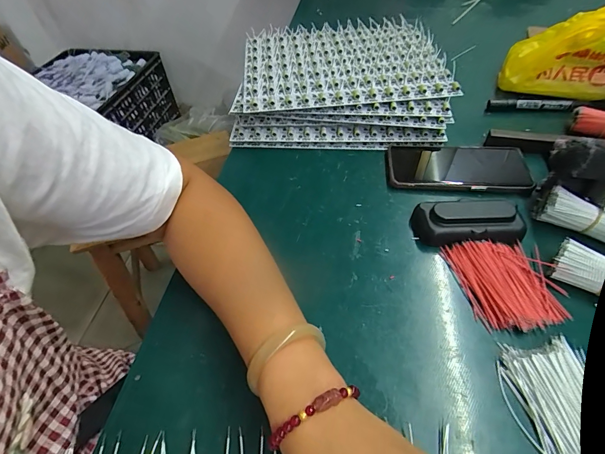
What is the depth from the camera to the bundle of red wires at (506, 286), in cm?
32.3
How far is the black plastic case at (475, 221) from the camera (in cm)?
35.8
